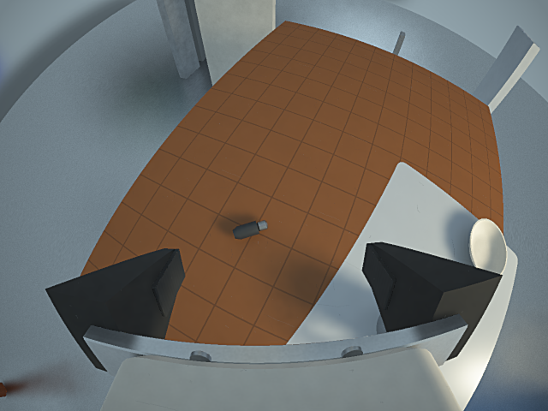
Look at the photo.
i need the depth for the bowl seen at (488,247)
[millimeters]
About 318 mm from the camera.
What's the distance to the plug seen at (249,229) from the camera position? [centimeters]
The camera is 31.9 cm from the plug seen at (249,229).
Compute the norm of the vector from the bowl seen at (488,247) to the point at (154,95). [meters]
I'd say 2.066 m.
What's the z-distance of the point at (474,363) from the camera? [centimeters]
Close to 24.3 cm.
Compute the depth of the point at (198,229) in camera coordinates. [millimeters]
Roughly 337 mm from the viewpoint.
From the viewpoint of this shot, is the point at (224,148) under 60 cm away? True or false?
True.
